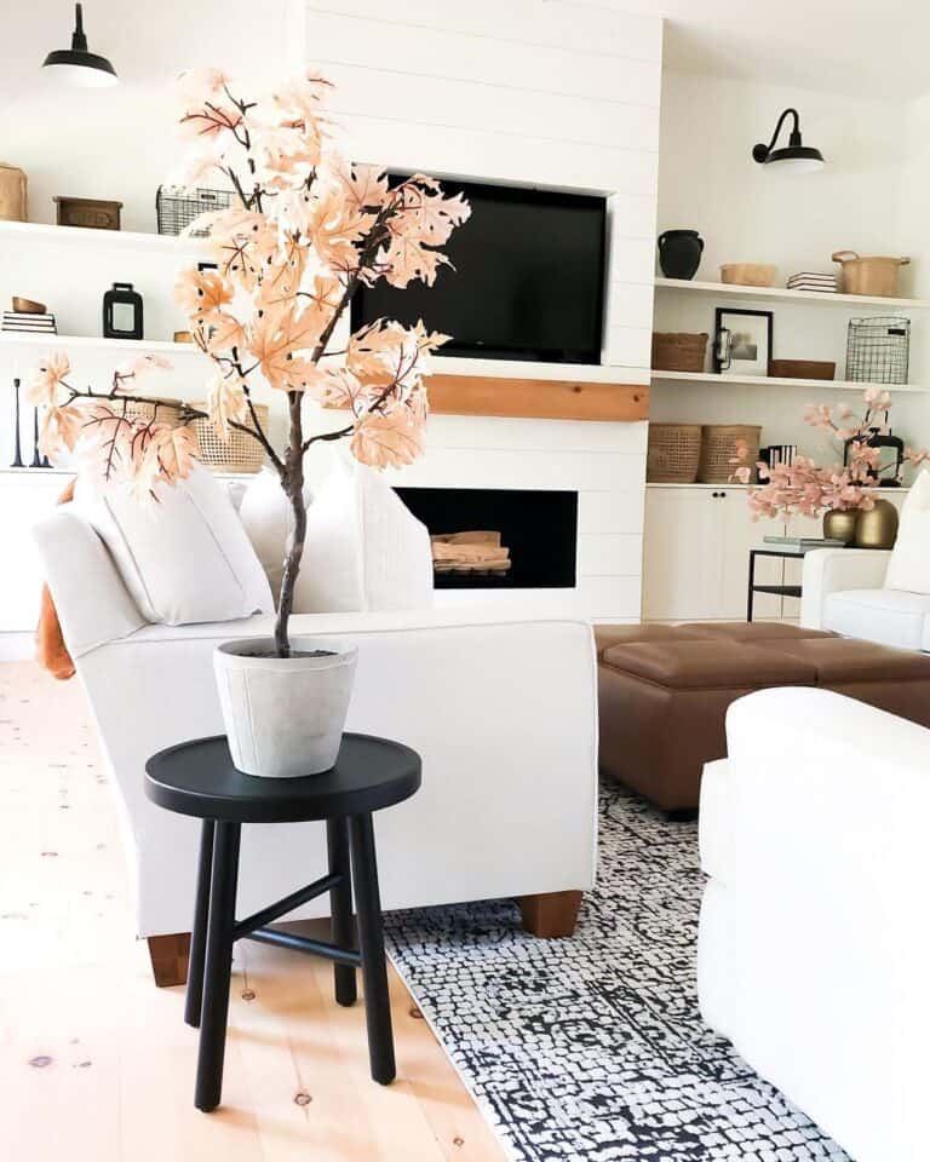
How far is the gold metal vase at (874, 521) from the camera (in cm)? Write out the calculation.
Endpoints: (877, 499), (877, 549)
Actual span ≈ 20.1 cm
Span in the image = 549 - 499 = 50 px
Focal length ≈ 1080 px
Depth = focal length × actual span / span in the image = 1080 × 20.1 / 50 = 434.2 cm
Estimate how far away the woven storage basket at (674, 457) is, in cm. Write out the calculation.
Endpoints: (674, 423), (674, 484)
Actual span ≈ 31.5 cm
Span in the image = 484 - 423 = 61 px
Depth = focal length × actual span / span in the image = 1080 × 31.5 / 61 = 557.7 cm
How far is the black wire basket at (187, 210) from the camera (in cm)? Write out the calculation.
Endpoints: (155, 199), (231, 203)
Actual span ≈ 35.7 cm
Span in the image = √((231 - 155)² + (203 - 199)²) = 76 px
Depth = focal length × actual span / span in the image = 1080 × 35.7 / 76 = 507.3 cm
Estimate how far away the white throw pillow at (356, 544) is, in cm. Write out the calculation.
Endpoints: (346, 458), (346, 613)
Actual span ≈ 29.8 cm
Span in the image = 613 - 458 = 155 px
Depth = focal length × actual span / span in the image = 1080 × 29.8 / 155 = 207.6 cm
